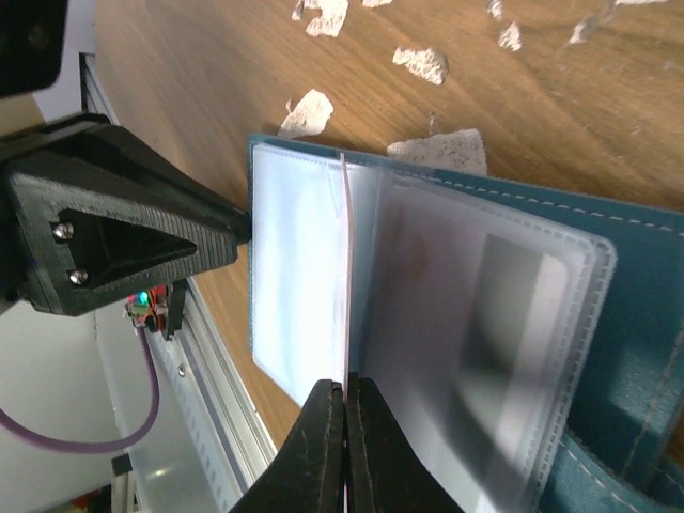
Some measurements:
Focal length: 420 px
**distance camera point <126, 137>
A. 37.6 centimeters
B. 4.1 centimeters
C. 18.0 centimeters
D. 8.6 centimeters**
C.

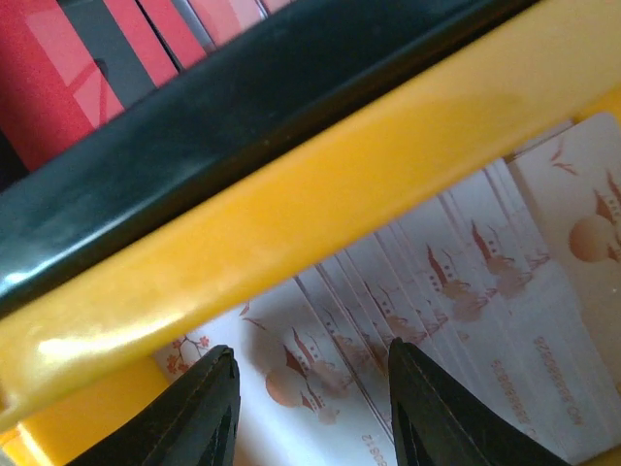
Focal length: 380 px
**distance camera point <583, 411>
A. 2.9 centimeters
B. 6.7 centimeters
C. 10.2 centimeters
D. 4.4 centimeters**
C.

